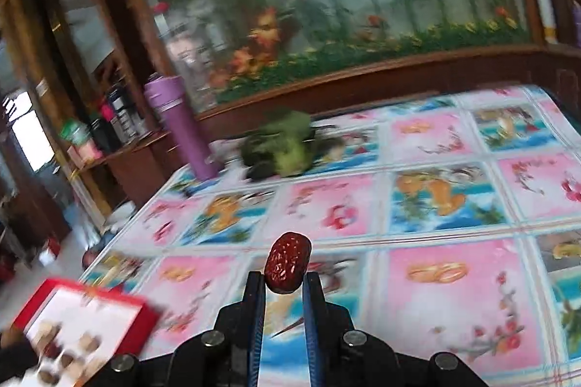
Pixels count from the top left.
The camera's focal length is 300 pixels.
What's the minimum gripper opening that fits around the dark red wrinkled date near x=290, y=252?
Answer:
~1.6 cm
